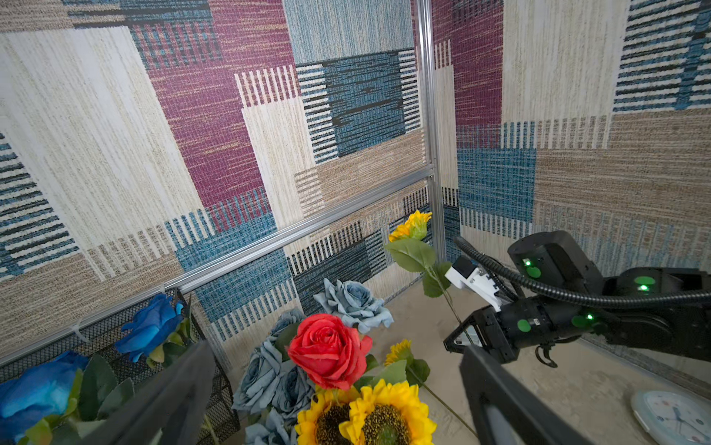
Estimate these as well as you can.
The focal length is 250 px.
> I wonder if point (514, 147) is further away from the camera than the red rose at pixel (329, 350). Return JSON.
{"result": true}
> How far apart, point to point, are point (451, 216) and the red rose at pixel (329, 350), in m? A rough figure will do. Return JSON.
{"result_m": 0.78}
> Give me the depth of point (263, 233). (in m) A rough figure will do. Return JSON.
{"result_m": 0.61}
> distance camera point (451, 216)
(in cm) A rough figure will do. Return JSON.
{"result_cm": 90}
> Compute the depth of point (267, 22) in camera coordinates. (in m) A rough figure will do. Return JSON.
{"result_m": 0.50}
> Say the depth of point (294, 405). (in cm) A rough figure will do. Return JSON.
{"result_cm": 28}
